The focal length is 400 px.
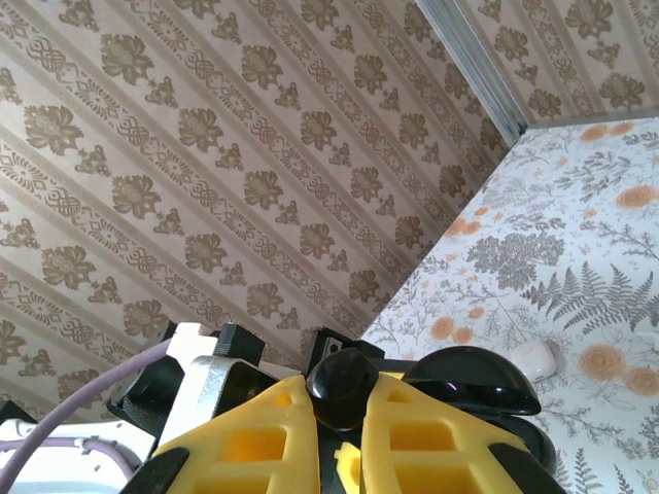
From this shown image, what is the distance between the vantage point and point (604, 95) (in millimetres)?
665

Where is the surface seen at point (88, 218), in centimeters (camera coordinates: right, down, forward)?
(-36.0, -4.1, 58.7)

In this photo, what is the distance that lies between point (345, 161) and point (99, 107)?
0.39 metres

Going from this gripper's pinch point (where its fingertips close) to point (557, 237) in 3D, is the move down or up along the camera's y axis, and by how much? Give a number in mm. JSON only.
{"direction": "up", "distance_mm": 49}

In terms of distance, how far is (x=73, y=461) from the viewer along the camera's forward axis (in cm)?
31.2

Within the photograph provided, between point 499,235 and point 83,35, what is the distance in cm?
67.5

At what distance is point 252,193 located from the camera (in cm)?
67.5

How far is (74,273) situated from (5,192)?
0.454 feet

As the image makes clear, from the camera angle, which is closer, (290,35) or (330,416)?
(330,416)

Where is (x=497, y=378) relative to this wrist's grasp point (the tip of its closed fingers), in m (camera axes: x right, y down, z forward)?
(0.051, 0.006, 0.032)

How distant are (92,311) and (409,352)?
0.49 m

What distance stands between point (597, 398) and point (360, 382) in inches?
16.63

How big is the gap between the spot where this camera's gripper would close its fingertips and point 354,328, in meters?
0.72

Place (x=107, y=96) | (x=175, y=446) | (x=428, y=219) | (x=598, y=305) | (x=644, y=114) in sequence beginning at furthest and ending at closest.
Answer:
(x=428, y=219) > (x=644, y=114) > (x=107, y=96) > (x=598, y=305) > (x=175, y=446)

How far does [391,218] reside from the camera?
0.79m

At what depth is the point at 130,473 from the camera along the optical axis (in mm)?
290

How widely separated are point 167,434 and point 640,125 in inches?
28.70

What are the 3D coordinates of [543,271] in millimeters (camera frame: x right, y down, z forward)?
(285, 33, 540)

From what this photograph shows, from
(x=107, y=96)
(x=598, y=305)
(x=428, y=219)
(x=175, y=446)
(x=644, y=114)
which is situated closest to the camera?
(x=175, y=446)

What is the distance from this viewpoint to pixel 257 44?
63.5 cm

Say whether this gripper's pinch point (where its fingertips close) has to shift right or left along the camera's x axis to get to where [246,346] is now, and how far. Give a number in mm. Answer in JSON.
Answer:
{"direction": "left", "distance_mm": 40}

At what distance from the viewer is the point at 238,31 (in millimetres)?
620

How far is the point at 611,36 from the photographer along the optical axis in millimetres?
583

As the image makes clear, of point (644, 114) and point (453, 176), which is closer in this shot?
point (644, 114)

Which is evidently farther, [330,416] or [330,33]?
[330,33]

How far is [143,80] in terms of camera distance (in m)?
0.58

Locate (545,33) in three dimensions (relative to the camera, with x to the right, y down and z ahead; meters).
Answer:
(0.348, -0.349, 0.650)
